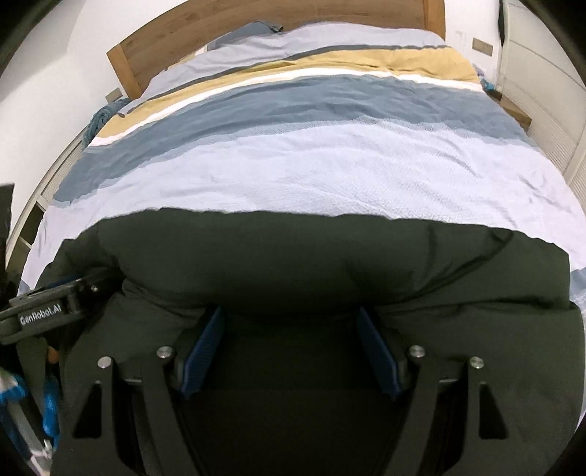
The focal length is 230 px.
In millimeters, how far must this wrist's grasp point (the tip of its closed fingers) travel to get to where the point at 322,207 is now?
143

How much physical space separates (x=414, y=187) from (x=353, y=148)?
106mm

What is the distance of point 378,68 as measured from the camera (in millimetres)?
503

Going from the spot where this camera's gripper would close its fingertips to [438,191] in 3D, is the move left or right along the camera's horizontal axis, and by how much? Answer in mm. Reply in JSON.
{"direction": "right", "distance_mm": 178}

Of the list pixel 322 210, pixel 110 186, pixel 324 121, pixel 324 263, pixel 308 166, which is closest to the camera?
pixel 324 263

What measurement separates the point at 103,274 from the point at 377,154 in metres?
0.33

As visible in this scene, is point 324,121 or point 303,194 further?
point 324,121

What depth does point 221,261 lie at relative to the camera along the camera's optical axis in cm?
10.6

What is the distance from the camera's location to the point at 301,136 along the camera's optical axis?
32.6cm

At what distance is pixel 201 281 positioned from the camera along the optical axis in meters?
0.11

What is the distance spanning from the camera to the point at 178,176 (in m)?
0.34

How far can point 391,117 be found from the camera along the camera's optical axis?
1.064 ft

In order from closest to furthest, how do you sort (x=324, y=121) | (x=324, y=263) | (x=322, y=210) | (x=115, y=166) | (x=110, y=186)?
(x=324, y=263) → (x=322, y=210) → (x=324, y=121) → (x=110, y=186) → (x=115, y=166)

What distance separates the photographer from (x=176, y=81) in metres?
0.67

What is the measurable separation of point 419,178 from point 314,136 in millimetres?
172

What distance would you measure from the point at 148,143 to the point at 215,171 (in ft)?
1.13

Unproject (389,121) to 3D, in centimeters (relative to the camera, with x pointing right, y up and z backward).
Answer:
(17.1, 21.5, -31.6)

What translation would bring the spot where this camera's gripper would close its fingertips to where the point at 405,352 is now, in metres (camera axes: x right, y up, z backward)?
(0.043, -0.004, 0.059)

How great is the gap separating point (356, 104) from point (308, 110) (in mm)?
98

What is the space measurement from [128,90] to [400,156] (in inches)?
59.35

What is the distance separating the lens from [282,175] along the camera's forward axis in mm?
284

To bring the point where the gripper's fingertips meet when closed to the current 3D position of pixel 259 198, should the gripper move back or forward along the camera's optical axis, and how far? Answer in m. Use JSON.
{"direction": "forward", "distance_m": 0.141}

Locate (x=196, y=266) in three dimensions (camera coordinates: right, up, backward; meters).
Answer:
(-0.047, -0.010, -0.107)

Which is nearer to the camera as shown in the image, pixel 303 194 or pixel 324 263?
pixel 324 263

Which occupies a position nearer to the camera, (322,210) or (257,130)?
(322,210)

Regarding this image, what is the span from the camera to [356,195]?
24.2cm

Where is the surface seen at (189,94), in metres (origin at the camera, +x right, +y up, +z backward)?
(-0.366, 0.554, -0.620)
